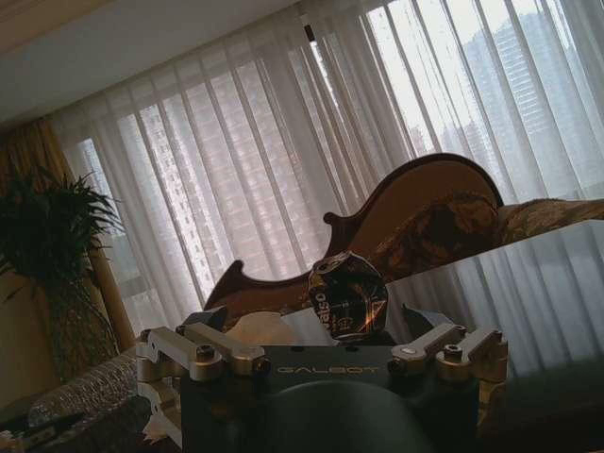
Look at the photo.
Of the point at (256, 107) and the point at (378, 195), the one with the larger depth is the point at (256, 107).
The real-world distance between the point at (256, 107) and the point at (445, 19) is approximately 1.35 m.
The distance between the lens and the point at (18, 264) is 1.91 m.
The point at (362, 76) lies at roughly 2.46 m from the camera.
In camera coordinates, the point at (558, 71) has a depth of 2.26 m.
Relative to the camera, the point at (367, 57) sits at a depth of 2.45 m.
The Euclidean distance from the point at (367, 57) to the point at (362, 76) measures 0.13 m.
